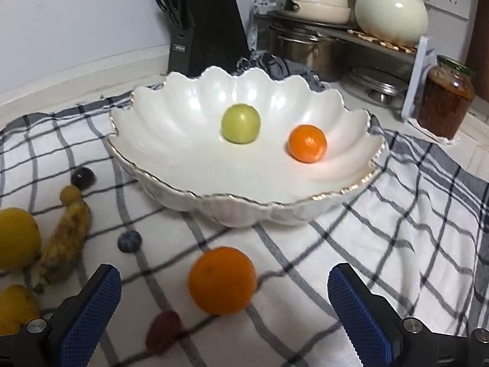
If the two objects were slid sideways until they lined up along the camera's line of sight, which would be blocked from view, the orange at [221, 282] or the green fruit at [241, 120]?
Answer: the green fruit
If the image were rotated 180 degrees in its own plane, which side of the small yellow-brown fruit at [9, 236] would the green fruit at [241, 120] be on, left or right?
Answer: left
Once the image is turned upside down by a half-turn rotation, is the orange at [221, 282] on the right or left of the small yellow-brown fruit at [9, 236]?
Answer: left
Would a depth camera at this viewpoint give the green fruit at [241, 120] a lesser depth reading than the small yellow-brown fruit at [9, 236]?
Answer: no
